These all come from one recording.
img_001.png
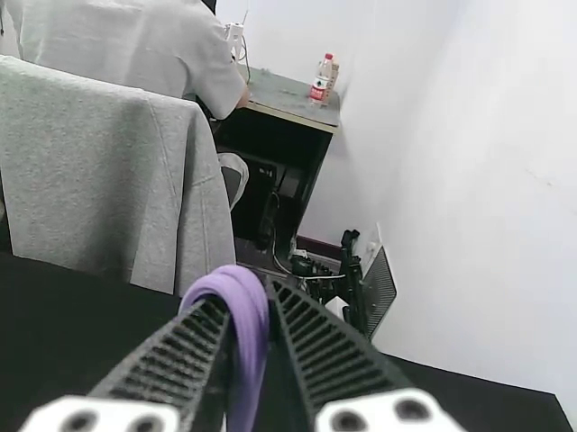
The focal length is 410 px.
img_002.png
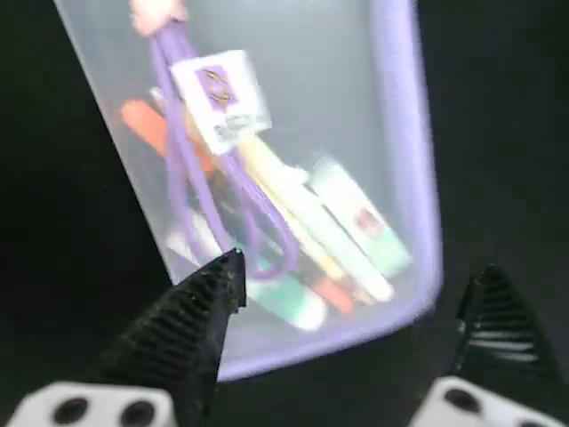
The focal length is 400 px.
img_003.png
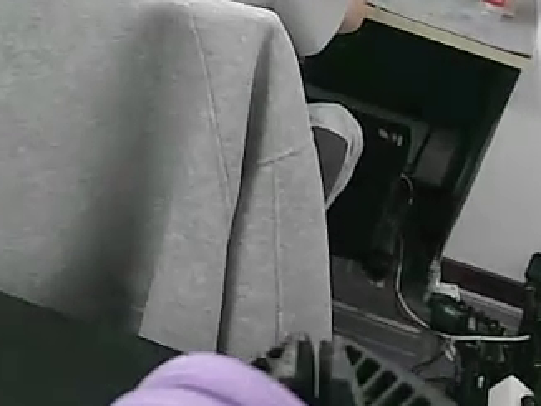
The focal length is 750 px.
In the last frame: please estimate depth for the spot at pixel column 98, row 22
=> about 614 millimeters
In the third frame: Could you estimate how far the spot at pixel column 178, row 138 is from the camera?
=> about 660 millimeters
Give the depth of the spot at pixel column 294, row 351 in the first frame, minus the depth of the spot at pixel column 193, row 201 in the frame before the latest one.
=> -84 millimeters
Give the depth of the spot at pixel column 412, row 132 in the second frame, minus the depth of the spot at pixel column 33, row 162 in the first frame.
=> -408 millimeters
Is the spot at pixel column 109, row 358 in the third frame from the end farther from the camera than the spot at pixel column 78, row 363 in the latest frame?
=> no
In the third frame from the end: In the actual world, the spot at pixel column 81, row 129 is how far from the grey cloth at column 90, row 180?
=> about 78 millimeters
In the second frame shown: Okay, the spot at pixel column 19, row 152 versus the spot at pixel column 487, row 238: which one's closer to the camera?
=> the spot at pixel column 19, row 152
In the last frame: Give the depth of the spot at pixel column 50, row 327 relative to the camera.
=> about 589 millimeters
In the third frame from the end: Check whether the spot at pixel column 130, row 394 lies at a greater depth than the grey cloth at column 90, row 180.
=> no
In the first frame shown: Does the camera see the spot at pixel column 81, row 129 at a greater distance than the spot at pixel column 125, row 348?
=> yes
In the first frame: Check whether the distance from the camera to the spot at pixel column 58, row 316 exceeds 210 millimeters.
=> yes
